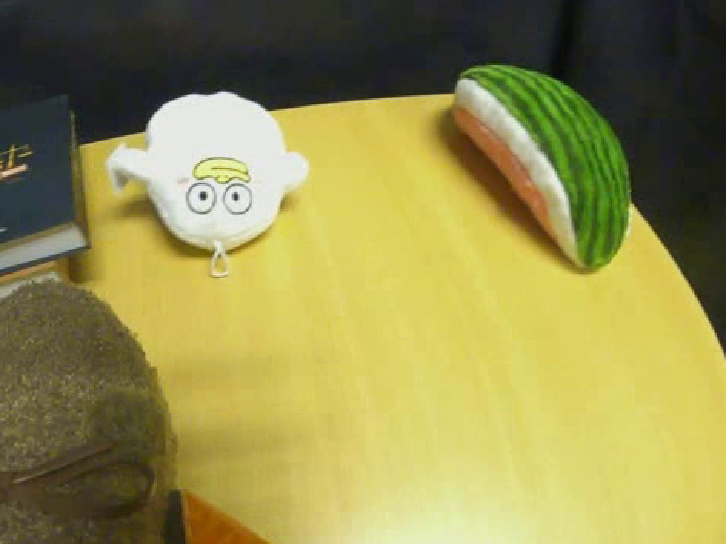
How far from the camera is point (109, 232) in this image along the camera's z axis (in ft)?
1.664

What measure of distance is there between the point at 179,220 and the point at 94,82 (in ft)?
1.208

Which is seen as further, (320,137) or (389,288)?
(320,137)

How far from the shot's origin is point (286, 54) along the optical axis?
0.709 meters

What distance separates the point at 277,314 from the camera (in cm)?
45.5

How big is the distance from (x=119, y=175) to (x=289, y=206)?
189mm

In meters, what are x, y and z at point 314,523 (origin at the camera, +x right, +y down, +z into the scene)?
(-0.020, 0.210, 0.332)

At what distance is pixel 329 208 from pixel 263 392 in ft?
0.824

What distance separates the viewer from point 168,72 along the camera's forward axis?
0.653 meters

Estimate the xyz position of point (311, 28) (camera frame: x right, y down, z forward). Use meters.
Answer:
(-0.042, -0.420, 0.690)

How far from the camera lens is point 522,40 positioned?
85.5 cm

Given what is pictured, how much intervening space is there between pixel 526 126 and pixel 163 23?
0.498 meters

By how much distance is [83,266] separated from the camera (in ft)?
1.554

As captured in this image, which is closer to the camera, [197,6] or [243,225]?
[243,225]

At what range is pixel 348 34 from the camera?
0.722m

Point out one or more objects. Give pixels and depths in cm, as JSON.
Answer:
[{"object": "wooden table", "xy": [466, 386], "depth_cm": 42.0}]

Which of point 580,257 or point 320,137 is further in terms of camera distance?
point 320,137

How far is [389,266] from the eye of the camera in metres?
0.504
